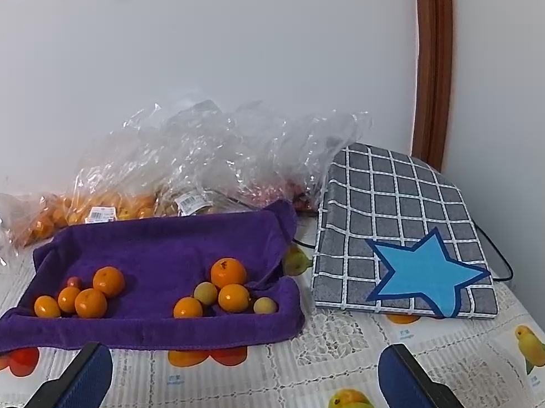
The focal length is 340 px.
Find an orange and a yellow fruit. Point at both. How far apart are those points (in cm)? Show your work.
Orange: pixel (227, 270), depth: about 39.7 cm
Yellow fruit: pixel (206, 293), depth: about 38.2 cm
Difference in the image plane: about 3.4 cm
Depth difference = 39.7 - 38.2 = 1.5 cm
Distance = sqrt(difference in the image plane^2 + depth difference^2) = sqrt(3.4^2 + 1.5^2) = 3.7 cm
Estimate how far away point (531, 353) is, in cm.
28.1
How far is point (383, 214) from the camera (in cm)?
47.3
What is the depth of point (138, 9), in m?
0.47
